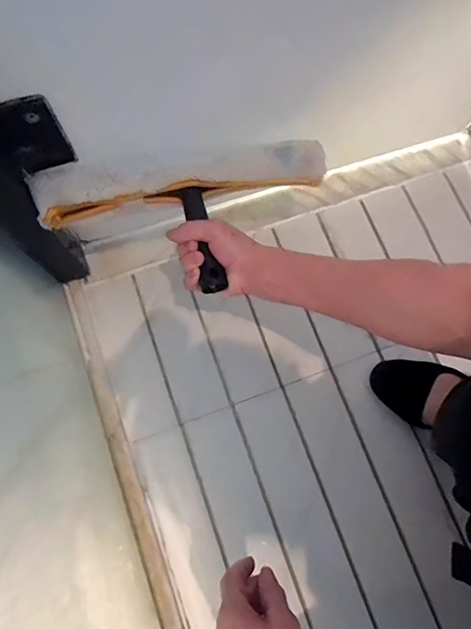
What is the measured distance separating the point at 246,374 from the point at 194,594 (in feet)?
0.972

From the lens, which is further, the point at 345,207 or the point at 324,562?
the point at 345,207

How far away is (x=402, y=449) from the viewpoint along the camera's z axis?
0.604 metres

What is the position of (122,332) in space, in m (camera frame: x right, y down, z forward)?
(-0.171, 0.028, 0.638)

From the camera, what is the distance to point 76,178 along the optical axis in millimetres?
466

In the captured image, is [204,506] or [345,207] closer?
[204,506]

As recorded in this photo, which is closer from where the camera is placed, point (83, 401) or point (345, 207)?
point (83, 401)

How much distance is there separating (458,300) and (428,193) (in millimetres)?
438

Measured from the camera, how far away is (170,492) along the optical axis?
58.4 centimetres

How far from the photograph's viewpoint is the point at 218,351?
25.04 inches

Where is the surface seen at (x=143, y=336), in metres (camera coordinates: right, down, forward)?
(-0.140, 0.033, 0.641)

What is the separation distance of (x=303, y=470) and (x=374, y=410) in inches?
5.35

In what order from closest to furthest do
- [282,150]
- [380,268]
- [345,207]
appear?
[380,268] < [282,150] < [345,207]

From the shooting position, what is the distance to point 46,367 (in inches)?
21.83

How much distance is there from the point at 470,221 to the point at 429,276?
43.4cm

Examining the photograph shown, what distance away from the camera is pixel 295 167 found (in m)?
0.519

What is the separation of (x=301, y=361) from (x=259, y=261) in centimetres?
24.4

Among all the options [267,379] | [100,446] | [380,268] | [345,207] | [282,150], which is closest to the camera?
[380,268]

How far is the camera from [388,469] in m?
0.599

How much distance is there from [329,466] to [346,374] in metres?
0.134

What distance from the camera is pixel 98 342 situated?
0.628 meters

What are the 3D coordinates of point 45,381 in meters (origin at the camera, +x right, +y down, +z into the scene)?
(-0.245, 0.087, 0.545)

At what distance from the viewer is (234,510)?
583 mm
